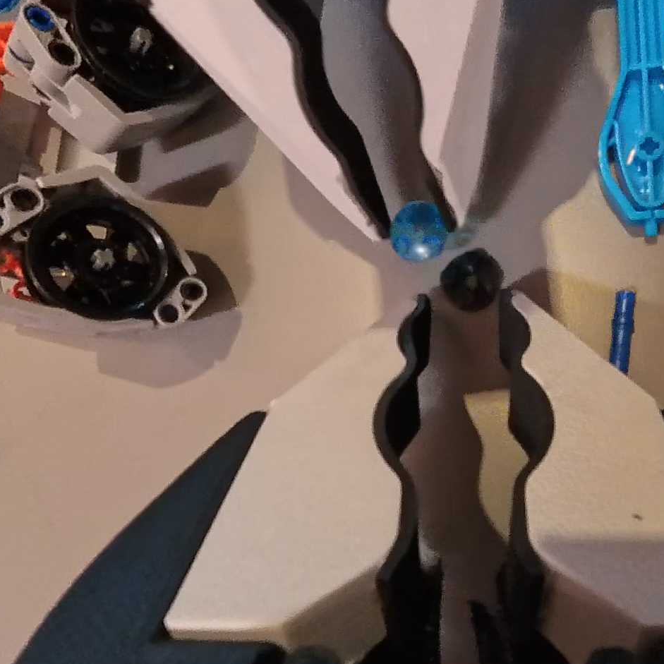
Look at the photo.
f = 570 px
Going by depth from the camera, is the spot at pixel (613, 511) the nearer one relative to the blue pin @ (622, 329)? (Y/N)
Y
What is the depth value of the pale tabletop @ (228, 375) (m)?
0.178 metres
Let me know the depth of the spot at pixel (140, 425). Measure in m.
0.185 metres
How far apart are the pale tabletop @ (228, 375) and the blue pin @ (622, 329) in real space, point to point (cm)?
11.2 centimetres
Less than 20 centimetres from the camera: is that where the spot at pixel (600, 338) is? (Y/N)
Y
